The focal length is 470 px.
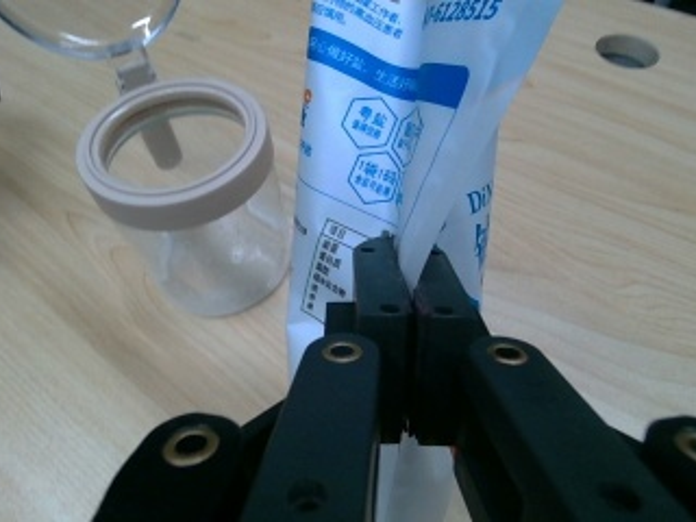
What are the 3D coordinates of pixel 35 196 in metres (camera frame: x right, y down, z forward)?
(-0.201, -0.041, 0.307)

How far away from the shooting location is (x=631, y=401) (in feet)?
0.72

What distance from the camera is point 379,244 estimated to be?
11.7 centimetres

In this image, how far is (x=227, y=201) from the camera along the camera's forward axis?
18.8 centimetres

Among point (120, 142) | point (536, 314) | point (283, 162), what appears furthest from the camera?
point (283, 162)

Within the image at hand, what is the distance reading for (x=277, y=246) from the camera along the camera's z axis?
24.1 cm

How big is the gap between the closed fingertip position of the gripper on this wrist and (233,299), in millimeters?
146

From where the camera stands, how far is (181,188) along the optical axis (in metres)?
0.18

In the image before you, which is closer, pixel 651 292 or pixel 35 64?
pixel 651 292

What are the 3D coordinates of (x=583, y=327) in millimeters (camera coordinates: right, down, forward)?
(122, 34, 242)

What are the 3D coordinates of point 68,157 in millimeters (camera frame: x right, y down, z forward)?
(-192, -71, 327)

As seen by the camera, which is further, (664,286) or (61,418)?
(664,286)

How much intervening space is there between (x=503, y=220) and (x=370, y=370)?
0.779 feet

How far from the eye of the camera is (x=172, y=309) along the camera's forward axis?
256mm

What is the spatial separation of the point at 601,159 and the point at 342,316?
0.938ft

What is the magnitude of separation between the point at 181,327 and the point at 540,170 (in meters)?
0.24

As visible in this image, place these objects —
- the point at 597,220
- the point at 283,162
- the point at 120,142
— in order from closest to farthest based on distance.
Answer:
the point at 120,142, the point at 597,220, the point at 283,162

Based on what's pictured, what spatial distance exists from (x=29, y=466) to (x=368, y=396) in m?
0.22

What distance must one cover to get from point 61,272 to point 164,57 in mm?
213

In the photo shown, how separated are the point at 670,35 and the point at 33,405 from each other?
0.52 meters

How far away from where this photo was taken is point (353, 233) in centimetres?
13.5

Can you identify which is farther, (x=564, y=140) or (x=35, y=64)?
(x=35, y=64)

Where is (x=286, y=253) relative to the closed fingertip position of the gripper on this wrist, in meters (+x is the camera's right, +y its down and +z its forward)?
(-0.044, -0.011, 0.144)

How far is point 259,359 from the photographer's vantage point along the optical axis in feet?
0.78

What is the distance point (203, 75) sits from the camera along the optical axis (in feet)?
1.24

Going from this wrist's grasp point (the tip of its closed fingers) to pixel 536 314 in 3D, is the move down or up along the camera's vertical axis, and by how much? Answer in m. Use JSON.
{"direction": "down", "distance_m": 0.022}

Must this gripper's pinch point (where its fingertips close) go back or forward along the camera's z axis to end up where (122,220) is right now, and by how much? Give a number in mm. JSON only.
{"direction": "forward", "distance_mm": 76}
